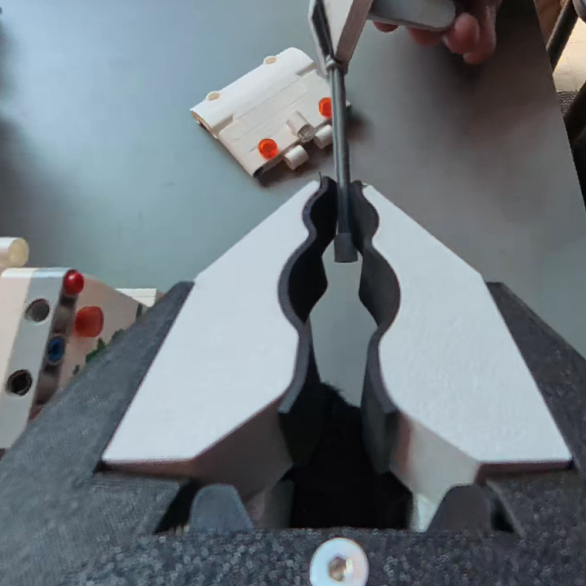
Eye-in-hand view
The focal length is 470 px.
camera-nearest of the spot at pixel (498,240) and the spot at pixel (438,458) - The spot at pixel (438,458).
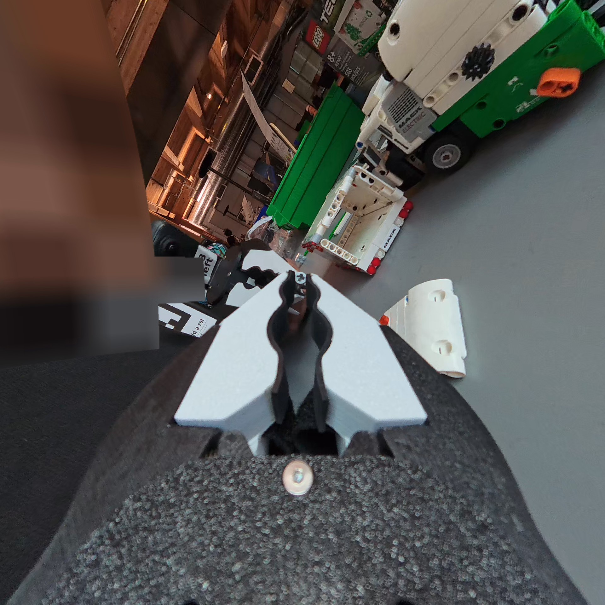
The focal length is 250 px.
camera-nearest of the spot at pixel (223,293) and the spot at pixel (77,415) - The spot at pixel (77,415).
